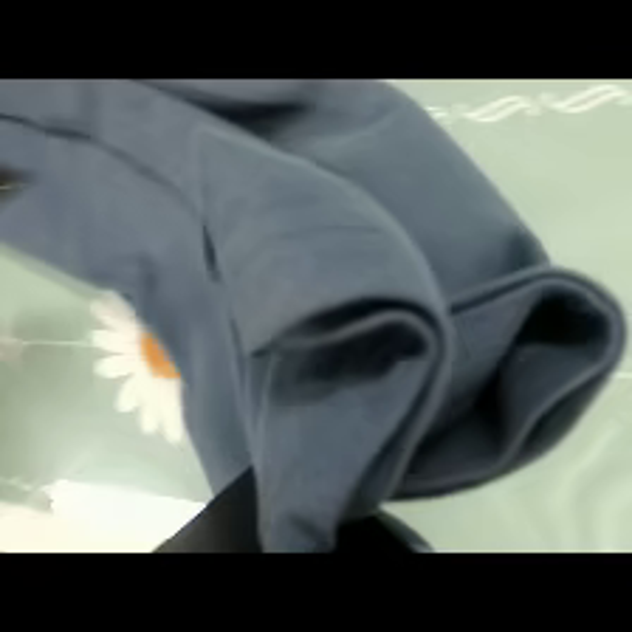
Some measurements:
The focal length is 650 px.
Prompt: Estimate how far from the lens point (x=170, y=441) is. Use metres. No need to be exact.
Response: Looks like 0.43 m.

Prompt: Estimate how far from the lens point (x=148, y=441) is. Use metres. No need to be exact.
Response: Looks like 0.44 m.

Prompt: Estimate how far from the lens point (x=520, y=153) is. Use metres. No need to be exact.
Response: Looks like 0.29 m.

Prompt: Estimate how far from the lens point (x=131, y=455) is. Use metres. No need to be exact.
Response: Looks like 0.45 m.

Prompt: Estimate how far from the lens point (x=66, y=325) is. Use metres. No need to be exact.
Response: Looks like 0.44 m.

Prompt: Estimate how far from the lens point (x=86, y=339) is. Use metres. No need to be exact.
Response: Looks like 0.43 m.

